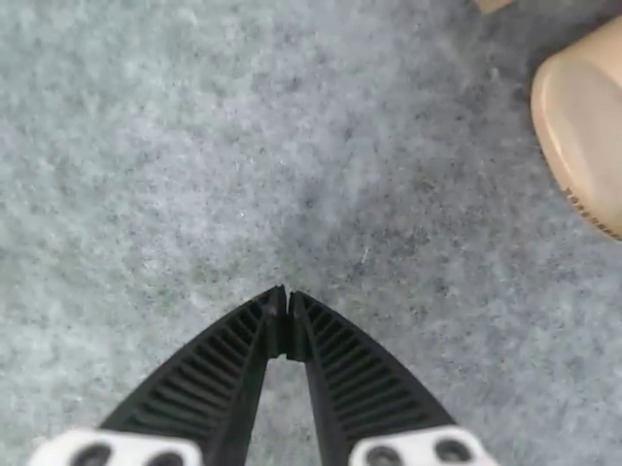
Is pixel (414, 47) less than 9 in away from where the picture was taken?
Yes.
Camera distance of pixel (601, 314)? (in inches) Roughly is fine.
6 in.
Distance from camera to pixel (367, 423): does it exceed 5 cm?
Yes.
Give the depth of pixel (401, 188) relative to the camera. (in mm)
142 mm.
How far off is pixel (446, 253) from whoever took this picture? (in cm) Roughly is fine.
14 cm.
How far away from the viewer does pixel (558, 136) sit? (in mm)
135 mm.
